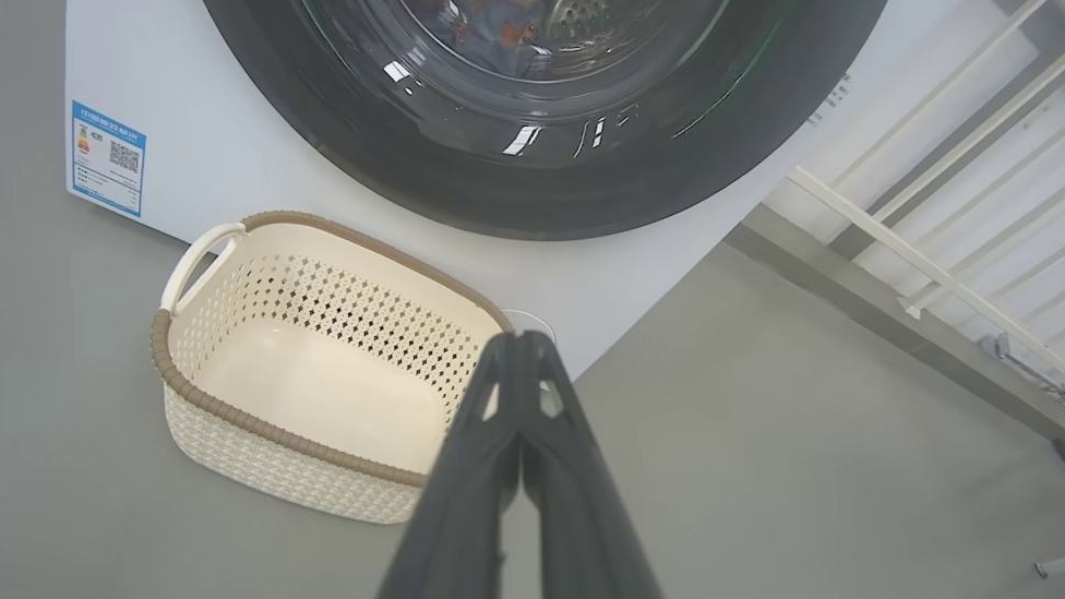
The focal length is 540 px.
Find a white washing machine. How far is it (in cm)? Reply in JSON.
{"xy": [513, 66], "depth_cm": 43.7}
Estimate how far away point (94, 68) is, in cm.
41.8
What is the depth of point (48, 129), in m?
0.556
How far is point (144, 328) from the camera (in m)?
0.479
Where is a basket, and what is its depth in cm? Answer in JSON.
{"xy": [319, 342], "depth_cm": 55.9}
